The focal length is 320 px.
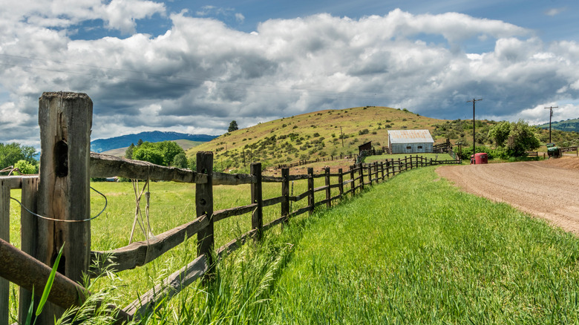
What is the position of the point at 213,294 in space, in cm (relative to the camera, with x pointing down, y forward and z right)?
(124, 304, -71)

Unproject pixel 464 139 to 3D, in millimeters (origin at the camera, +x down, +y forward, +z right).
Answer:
(-5282, 73125, 39490)

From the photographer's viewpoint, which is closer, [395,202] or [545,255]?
[545,255]

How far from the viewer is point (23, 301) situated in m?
1.77

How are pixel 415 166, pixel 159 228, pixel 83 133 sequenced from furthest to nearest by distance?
1. pixel 415 166
2. pixel 159 228
3. pixel 83 133

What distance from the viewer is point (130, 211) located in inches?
606

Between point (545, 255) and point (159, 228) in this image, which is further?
point (159, 228)

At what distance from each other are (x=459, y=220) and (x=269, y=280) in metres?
4.46

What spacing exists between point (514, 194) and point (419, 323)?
11.2 metres

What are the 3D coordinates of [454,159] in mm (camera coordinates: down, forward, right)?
(-379, 47188, 24076)

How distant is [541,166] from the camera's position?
1097 inches

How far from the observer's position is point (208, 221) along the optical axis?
3.86 metres

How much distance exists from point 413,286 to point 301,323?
1.37 metres

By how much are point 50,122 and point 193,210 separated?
13265 millimetres

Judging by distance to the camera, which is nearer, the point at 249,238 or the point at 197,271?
the point at 197,271

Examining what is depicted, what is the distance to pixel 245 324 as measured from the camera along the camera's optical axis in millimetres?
2693

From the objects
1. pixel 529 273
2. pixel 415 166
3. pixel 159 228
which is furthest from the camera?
pixel 415 166

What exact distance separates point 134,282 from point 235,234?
54.4 inches

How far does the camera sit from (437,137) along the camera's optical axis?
75.6 m

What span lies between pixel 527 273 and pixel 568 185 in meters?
14.1

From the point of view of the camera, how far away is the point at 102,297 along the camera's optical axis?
6.00 ft

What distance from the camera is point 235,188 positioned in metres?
31.0

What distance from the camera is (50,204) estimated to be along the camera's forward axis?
1.83 metres
